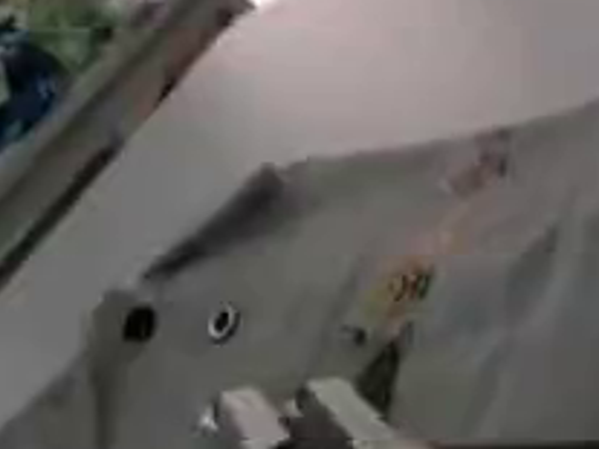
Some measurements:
At what distance from the camera does pixel column 258, row 21 appear? Round it. Tell me briefly.
I'd say 33 inches.
Pick the farther one: pixel column 452, row 62 or pixel column 10, row 85. Tell me briefly.
pixel column 10, row 85
What is the depth separation between pixel column 597, row 53 and pixel column 313, row 146, the farther of the two? Round it. Tell me briefly.
6 inches, approximately.
